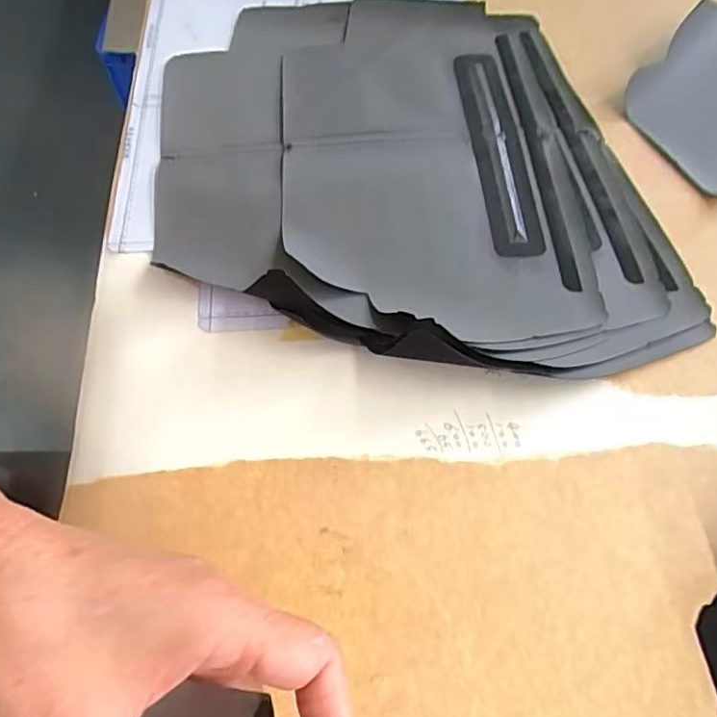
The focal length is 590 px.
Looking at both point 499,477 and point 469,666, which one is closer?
point 469,666

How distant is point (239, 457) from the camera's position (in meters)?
0.28

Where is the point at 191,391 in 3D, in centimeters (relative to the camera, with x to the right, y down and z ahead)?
(-8.5, 1.7, 29.6)

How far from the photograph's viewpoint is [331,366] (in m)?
0.30

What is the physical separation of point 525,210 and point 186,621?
28.3 centimetres

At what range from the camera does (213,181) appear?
1.186 feet

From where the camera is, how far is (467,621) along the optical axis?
0.25m

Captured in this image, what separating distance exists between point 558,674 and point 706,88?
0.39 m

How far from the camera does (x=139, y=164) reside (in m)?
0.37

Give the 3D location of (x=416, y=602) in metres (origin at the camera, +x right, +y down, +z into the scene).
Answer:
(0.024, 0.104, 0.256)

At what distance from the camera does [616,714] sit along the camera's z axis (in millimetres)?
239

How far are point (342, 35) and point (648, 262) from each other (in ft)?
0.87

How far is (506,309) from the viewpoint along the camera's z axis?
321 millimetres

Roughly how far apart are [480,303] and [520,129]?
0.457ft

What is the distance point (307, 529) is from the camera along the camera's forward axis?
26.6cm

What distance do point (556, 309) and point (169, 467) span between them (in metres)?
0.21

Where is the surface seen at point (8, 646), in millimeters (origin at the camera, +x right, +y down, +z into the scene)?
(-93, 76, 155)

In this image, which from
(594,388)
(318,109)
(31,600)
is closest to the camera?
(31,600)

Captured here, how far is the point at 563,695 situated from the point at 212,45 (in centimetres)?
44.2

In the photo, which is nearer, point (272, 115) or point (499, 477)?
point (499, 477)

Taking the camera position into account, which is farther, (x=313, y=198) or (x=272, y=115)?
(x=272, y=115)

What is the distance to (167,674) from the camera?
175 mm

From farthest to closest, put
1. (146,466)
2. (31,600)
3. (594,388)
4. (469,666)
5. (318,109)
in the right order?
(318,109), (594,388), (146,466), (469,666), (31,600)
